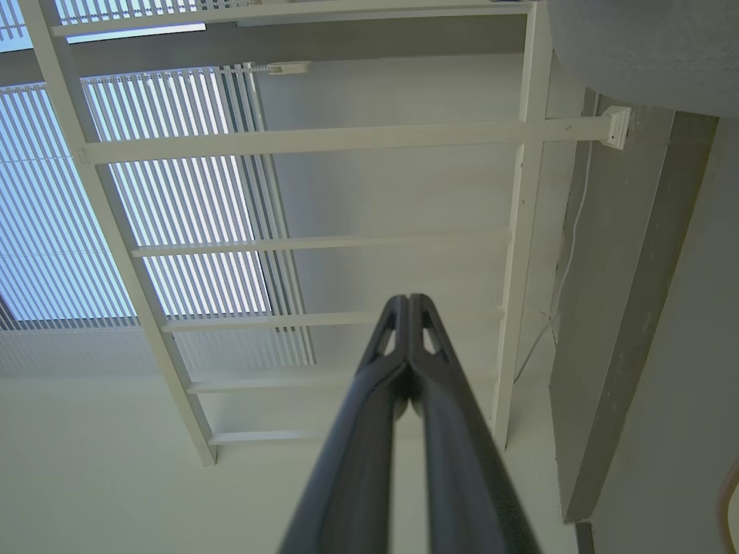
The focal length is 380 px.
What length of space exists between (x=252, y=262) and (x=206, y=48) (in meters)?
0.450

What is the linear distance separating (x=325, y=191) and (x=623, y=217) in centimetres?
58.5

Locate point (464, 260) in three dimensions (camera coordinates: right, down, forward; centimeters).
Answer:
(22.6, -4.0, 88.2)

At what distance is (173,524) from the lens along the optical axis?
0.992 metres

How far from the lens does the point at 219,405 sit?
43.93 inches

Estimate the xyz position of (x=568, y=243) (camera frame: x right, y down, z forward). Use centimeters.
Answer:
(44.7, -7.6, 81.5)

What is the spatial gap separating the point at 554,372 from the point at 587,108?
61.5cm

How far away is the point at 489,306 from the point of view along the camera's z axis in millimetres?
937

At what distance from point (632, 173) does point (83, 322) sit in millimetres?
1383

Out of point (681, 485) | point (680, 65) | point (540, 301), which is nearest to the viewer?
point (680, 65)

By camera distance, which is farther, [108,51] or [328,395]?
[328,395]

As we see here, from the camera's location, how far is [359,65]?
2.285 ft

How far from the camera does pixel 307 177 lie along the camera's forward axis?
2.693 feet

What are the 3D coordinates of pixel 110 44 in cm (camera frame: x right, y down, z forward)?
(-48.4, -43.6, 71.1)

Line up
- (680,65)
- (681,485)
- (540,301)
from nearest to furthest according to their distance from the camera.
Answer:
1. (680,65)
2. (681,485)
3. (540,301)

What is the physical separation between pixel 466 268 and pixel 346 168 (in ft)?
1.179

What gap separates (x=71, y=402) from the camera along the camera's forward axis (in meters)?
1.151

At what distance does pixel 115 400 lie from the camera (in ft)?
3.765

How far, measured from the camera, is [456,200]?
82.4cm

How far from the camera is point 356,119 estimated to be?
0.739 meters

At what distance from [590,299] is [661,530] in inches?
17.91

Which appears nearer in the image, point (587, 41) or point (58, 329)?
point (587, 41)

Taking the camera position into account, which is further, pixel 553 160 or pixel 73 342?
pixel 73 342
